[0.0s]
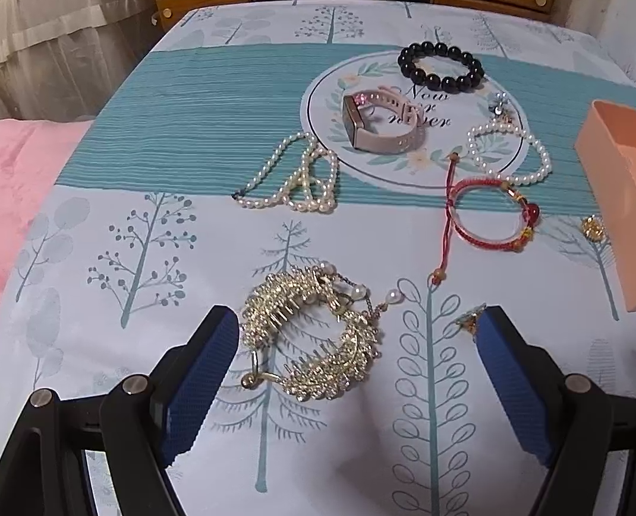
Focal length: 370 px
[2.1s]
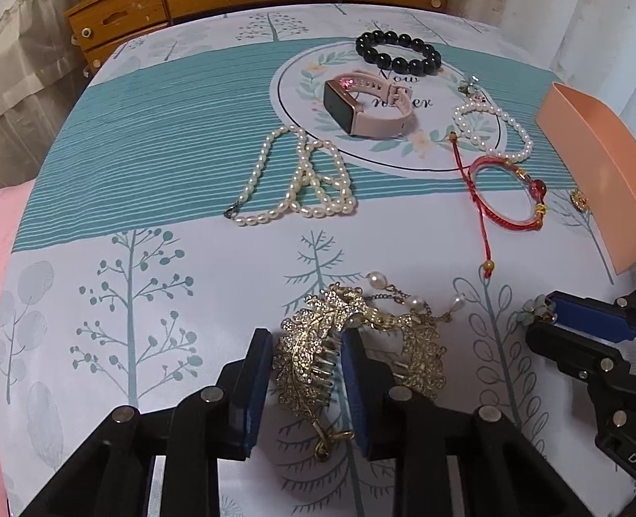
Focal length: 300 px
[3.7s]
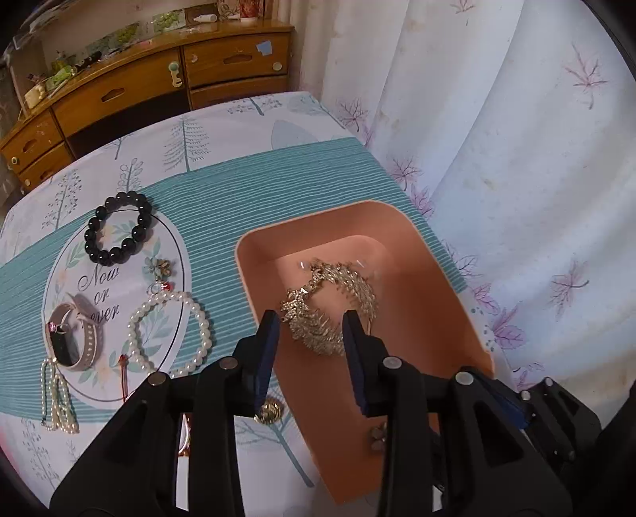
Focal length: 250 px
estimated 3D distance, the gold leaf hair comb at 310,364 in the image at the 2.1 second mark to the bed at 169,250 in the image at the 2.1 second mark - 9.8 cm
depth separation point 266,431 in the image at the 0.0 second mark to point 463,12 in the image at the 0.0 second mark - 23.5 cm
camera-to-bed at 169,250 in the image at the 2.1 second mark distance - 15.3 cm
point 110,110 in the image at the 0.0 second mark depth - 33.4 cm
